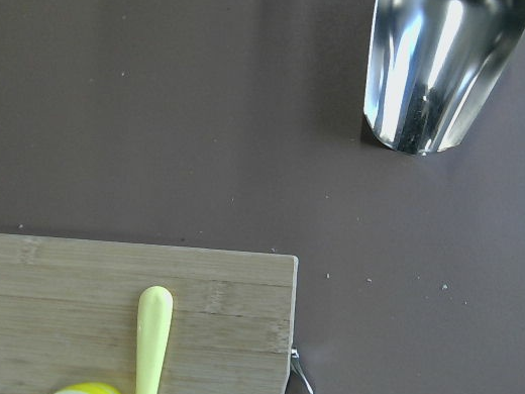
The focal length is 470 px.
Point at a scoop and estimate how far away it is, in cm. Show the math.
Position in the image: (447, 28)
Opposite edges: (370, 53), (504, 66)
Size in pixels = √((504 - 370)² + (66 - 53)²) = 135 px
Physical size ≈ 8.7 cm
Depth = focal length × physical size / size in pixels = 470 × 8.7 / 135 = 30.3 cm
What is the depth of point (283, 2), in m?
0.340
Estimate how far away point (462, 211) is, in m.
0.326
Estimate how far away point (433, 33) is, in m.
0.310
